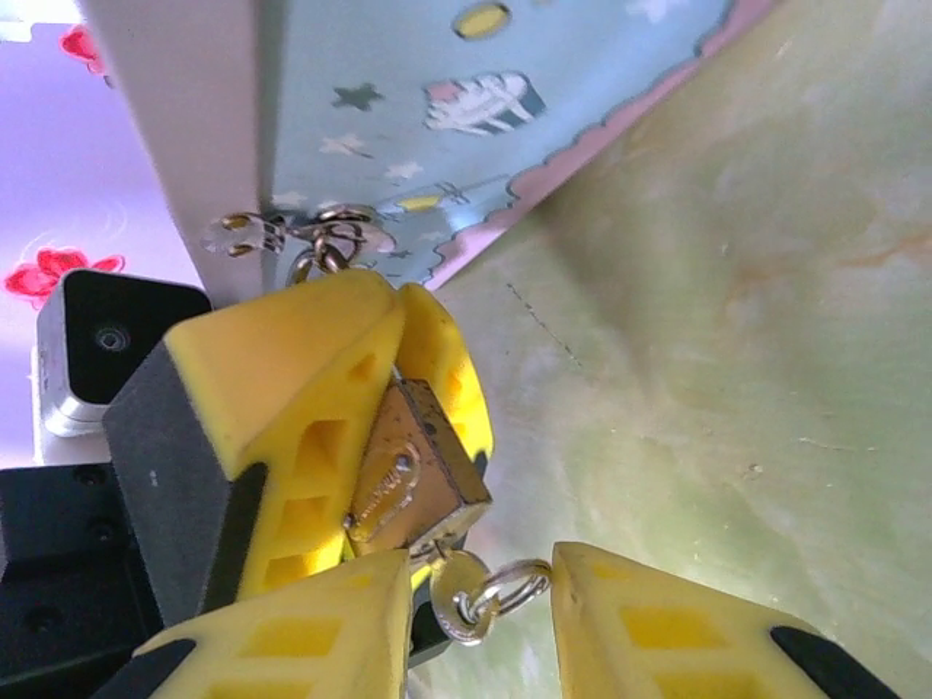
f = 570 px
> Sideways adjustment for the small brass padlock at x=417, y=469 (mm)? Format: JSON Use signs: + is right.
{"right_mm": -10}
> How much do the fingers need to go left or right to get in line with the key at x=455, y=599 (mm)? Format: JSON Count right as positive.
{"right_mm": -4}
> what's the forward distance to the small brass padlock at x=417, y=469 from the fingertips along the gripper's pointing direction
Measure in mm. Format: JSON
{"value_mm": 6}
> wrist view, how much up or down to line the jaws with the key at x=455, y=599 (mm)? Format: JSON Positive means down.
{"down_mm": 5}
